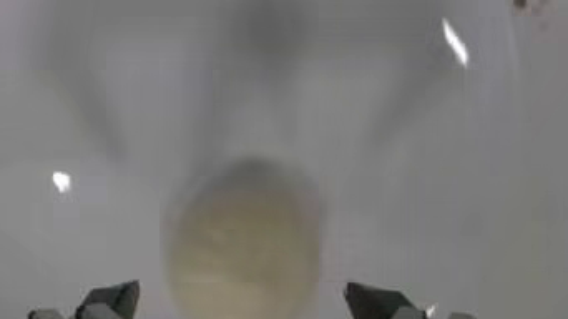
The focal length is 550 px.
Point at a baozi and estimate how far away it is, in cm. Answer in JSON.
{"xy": [244, 246], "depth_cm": 30.5}
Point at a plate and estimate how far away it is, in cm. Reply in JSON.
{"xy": [15, 92], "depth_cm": 27.4}
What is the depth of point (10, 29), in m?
0.267
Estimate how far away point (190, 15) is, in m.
0.282
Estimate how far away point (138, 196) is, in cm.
29.4
